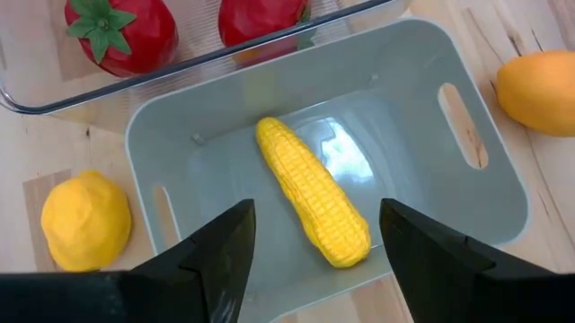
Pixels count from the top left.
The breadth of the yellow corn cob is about 3.3 centimeters.
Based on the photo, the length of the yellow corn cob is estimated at 11.9 centimeters.
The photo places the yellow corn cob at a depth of 19.0 centimeters.
